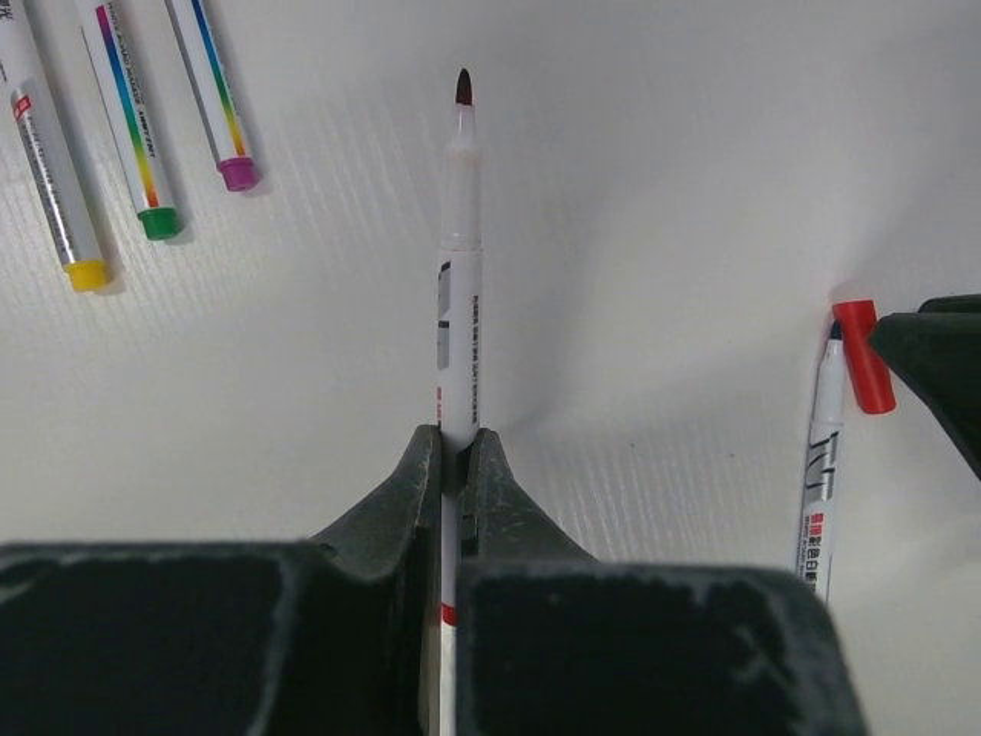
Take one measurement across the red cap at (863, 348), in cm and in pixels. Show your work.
True span: about 4.0 cm
Endpoints: (852, 303), (880, 413)
Span in the image = sqrt((880 - 852)^2 + (413 - 303)^2) = 114 px
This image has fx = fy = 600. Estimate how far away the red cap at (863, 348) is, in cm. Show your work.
Distance = focal length * true span / span in the image = 600 * 4.0 / 114 = 21.1 cm
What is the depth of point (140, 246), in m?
0.182
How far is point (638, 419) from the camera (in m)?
0.205
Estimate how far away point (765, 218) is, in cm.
20.3
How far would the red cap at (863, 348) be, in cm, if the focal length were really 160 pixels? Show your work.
Distance = focal length * true span / span in the image = 160 * 4.0 / 114 = 5.6 cm
